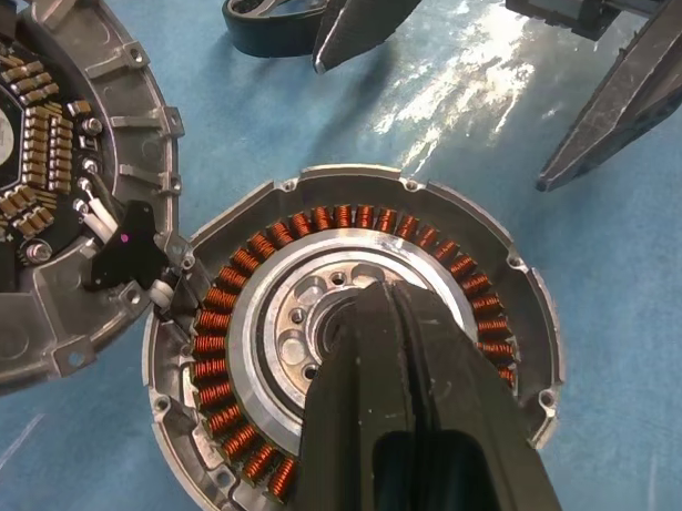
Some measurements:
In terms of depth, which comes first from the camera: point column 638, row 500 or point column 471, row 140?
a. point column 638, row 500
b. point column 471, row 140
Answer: a.
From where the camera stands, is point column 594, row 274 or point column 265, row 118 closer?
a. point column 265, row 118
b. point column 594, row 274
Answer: b.
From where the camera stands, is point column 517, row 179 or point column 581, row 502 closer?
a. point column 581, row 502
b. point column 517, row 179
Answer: a.
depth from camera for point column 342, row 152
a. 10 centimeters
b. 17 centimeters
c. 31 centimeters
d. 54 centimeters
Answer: b.
